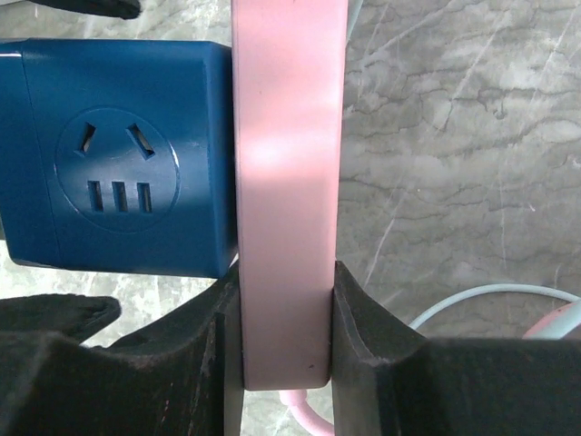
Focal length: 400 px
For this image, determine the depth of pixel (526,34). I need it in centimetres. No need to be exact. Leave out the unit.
14

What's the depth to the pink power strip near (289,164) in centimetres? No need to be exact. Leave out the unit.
10

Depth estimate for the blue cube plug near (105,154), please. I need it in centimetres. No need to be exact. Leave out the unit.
9

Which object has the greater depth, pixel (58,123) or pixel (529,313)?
pixel (529,313)

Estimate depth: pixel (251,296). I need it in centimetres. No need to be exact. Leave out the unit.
11

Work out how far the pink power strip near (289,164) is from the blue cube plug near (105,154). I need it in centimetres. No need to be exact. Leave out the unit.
4

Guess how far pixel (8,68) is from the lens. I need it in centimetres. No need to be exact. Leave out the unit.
9

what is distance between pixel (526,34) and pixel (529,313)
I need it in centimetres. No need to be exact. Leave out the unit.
11

